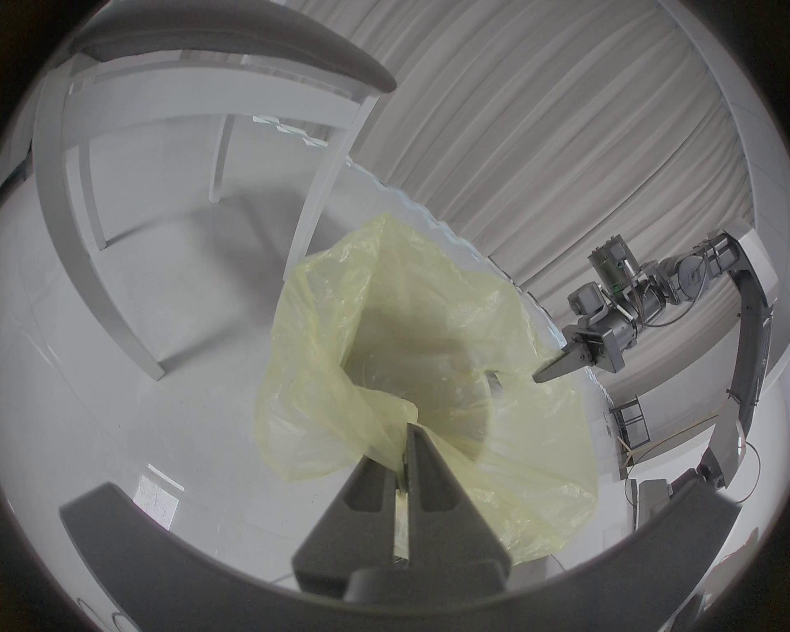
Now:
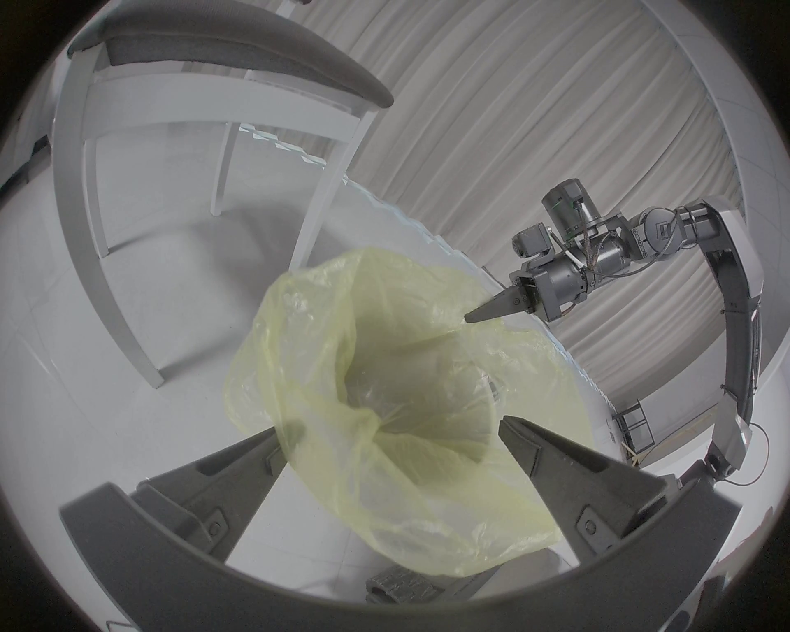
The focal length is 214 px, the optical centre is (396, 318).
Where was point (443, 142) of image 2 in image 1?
[450, 127]
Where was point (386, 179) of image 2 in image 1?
[391, 163]
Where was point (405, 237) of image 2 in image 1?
[408, 223]
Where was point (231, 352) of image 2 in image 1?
[230, 342]
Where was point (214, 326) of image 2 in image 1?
[213, 317]
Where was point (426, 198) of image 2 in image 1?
[431, 183]
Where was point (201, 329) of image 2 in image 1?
[200, 320]
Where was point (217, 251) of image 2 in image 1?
[215, 239]
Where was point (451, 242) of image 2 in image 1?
[456, 230]
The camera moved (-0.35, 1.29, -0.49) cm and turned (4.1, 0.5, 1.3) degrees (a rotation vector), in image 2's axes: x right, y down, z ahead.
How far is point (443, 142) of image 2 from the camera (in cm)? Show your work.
Same point in image 1: (450, 127)
Lens distortion: too large to triangulate
Depth ≈ 99.1 cm
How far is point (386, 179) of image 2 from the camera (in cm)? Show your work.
Same point in image 1: (391, 163)
Lens distortion: too large to triangulate
Depth ≈ 116.5 cm
